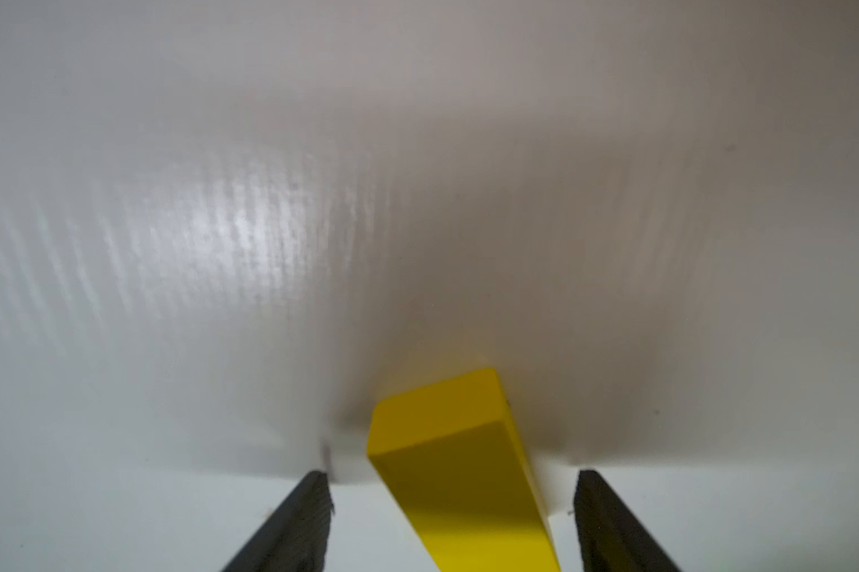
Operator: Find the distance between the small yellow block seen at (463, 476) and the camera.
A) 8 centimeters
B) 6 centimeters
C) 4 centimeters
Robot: A)
